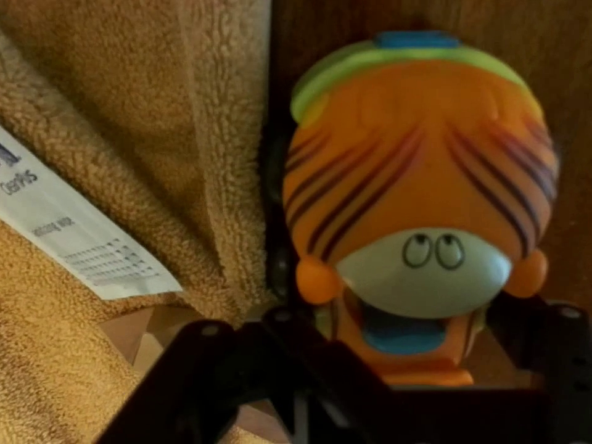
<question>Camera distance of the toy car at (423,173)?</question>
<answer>Around 0.109 m.</answer>
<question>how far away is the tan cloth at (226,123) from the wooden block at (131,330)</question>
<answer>Estimated: 0.106 m.</answer>
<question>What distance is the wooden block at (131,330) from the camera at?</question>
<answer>0.193 m from the camera.</answer>
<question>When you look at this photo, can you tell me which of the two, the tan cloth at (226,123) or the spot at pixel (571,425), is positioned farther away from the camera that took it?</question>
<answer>The tan cloth at (226,123), I'd say.</answer>
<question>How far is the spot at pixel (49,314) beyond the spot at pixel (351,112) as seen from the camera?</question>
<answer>The spot at pixel (49,314) is farther by 0.088 m.</answer>
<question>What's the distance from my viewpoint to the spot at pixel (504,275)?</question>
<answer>0.117 m, roughly.</answer>
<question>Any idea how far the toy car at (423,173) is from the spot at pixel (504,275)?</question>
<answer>0.036 m</answer>
